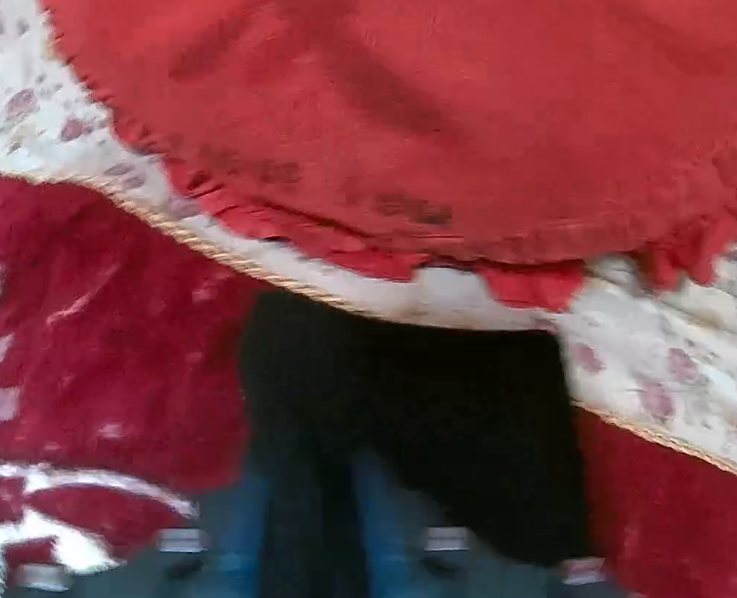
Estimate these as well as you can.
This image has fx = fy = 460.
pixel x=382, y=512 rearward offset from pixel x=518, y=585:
0.023 m
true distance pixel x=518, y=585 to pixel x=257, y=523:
0.053 m
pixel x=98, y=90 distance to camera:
0.189 m
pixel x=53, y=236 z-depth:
0.154 m
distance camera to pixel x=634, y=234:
0.160 m
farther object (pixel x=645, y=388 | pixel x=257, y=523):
pixel x=645, y=388
